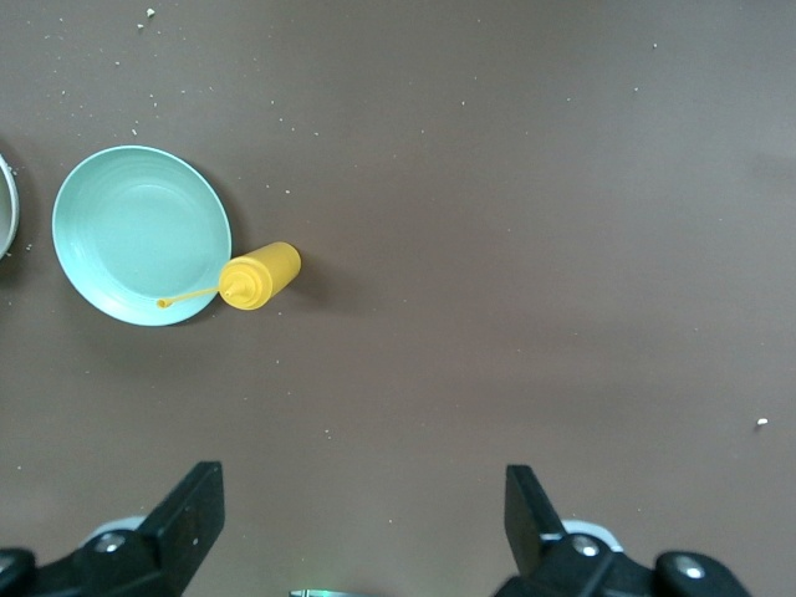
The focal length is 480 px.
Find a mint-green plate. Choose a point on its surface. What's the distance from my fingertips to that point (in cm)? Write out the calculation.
Where the fingertips would meet: at (369, 475), depth ≈ 16.4 cm
Mint-green plate: at (142, 236), depth ≈ 54.9 cm
Forward = object depth - fingertip depth = 54.9 - 16.4 = 38.5 cm
Right of the fingertips ≈ -28.6 cm
Down from the fingertips ≈ -13.3 cm
Distance = √(forward² + right² + down²) = √(38.5² + (-28.6)² + (-13.3)²) = 49.8 cm
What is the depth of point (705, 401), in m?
0.592
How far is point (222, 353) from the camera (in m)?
0.583
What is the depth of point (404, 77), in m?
0.512
